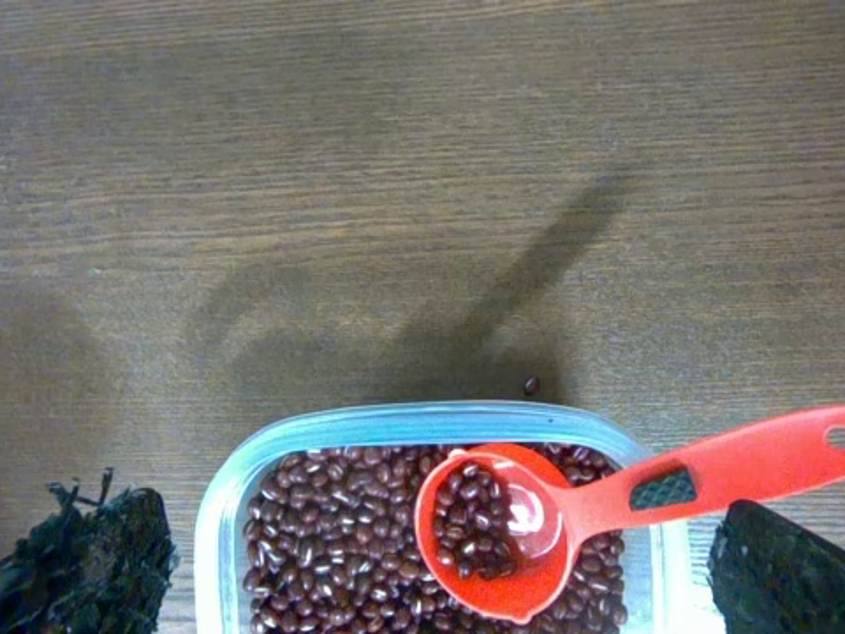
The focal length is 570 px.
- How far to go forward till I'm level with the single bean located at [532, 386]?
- 14.6 cm
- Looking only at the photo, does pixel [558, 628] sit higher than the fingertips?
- no
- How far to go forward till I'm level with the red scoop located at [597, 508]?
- 6.0 cm
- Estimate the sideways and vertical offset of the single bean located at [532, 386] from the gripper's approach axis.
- right by 3.6 cm, down by 6.3 cm
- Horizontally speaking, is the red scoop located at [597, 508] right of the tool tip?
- yes
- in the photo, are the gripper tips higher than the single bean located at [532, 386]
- no
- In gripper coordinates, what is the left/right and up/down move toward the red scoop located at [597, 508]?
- right by 4.4 cm, down by 5.2 cm
